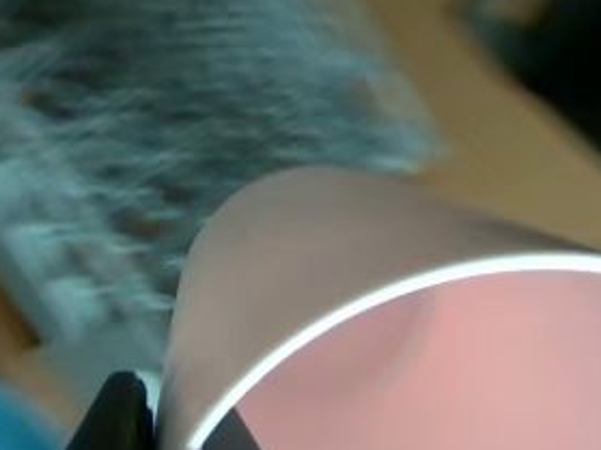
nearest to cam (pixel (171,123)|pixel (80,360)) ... Pixel (80,360)
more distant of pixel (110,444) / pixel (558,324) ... Pixel (558,324)
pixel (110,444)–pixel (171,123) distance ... 21.1 inches
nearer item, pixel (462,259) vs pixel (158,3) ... Pixel (462,259)
